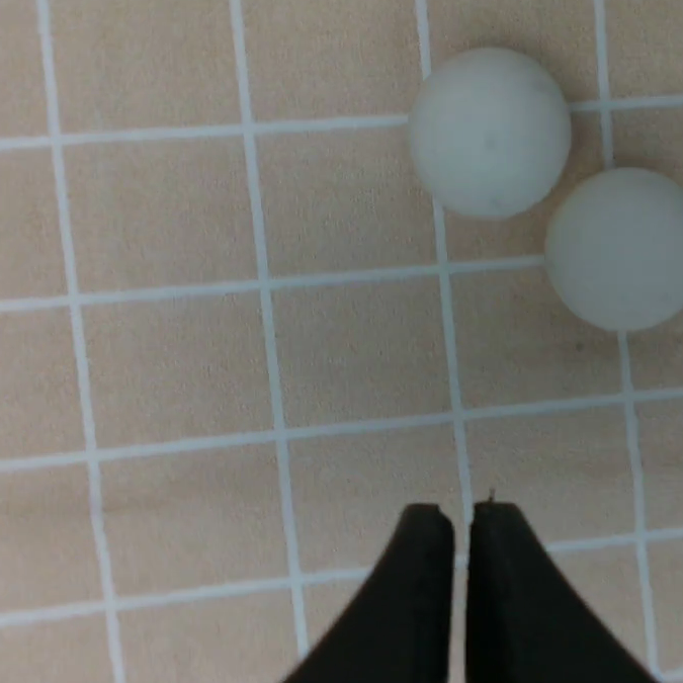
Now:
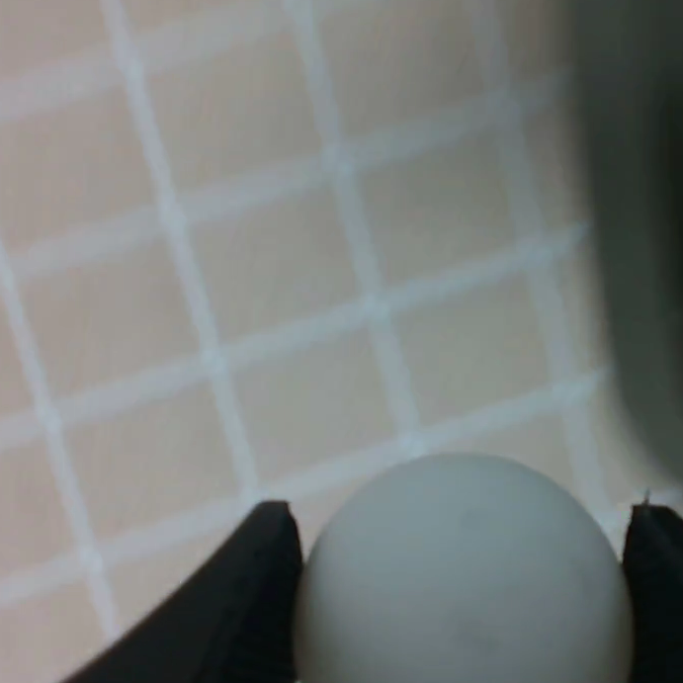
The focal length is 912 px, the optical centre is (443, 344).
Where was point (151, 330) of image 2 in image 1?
out of view
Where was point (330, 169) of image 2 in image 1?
out of view
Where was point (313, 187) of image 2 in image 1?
out of view
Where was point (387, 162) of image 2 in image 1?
out of view
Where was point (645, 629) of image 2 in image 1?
on the gripper
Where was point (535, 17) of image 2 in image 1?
out of view
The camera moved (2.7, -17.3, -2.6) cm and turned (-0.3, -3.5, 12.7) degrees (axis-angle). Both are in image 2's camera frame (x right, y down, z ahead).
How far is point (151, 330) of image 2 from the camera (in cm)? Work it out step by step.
Match in image 1: out of view, so can't triangulate
Estimated depth ≈ 25.3 cm
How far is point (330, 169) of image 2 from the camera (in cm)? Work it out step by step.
Match in image 1: out of view, so can't triangulate
Estimated depth ≈ 25.2 cm
